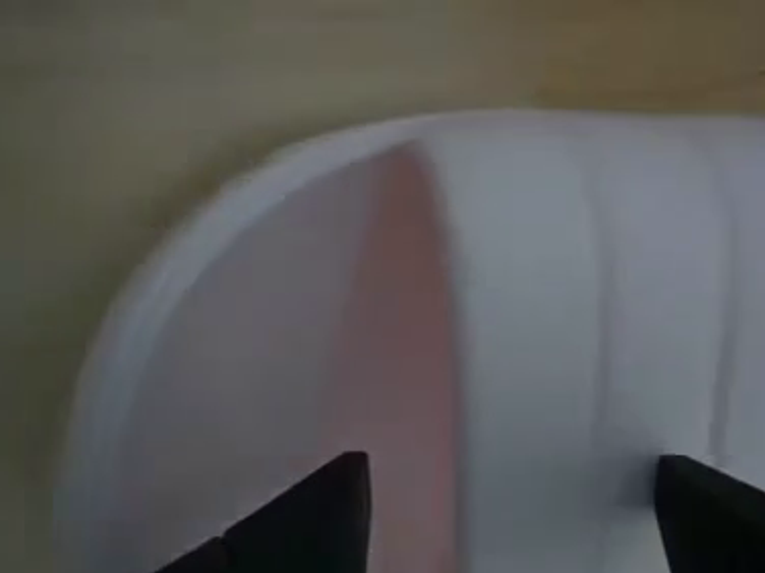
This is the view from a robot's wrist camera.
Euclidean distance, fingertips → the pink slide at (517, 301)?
1.3in
